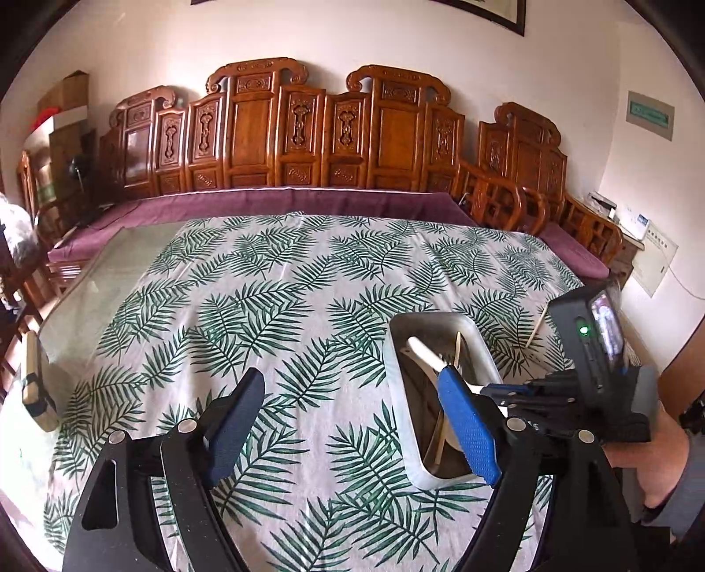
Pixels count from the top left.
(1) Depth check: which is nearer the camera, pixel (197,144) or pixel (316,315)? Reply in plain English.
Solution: Pixel (316,315), I think.
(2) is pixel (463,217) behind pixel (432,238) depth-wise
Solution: Yes
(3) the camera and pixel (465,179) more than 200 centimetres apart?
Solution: No
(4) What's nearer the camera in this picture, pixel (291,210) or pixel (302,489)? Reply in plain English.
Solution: Closer: pixel (302,489)
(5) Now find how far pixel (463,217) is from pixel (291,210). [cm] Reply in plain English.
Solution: My estimate is 71.5 centimetres.
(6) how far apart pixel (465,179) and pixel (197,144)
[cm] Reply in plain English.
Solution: Roughly 135.0 centimetres in a straight line.
